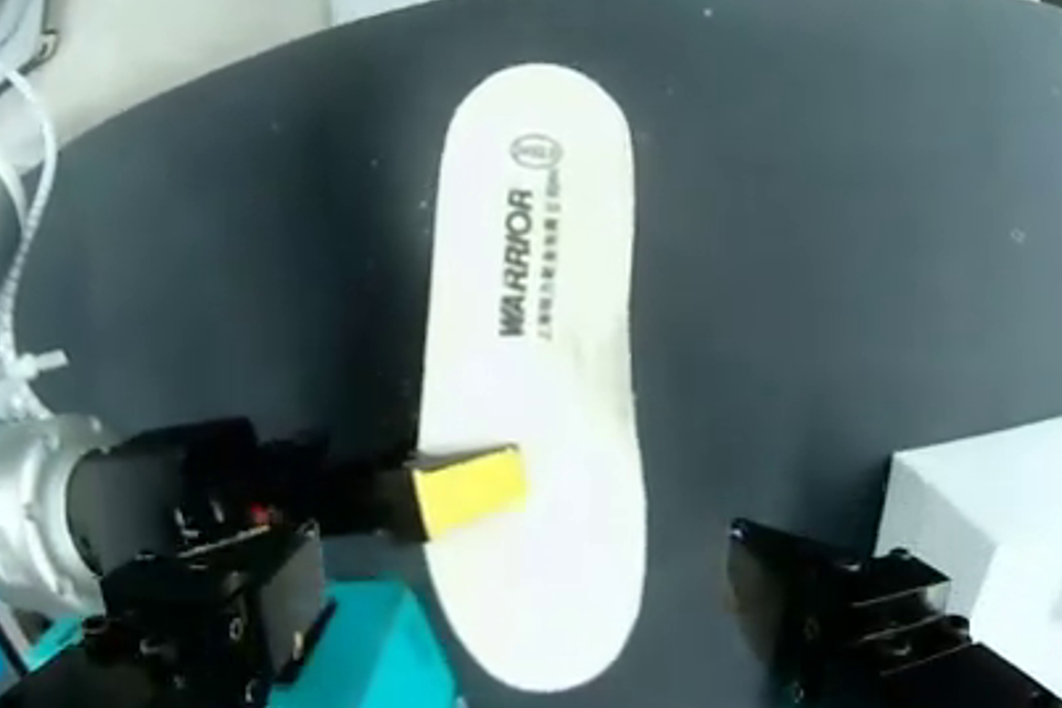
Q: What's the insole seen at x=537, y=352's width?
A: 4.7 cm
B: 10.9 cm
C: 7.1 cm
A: C
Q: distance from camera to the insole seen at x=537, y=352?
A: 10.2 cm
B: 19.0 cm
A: B
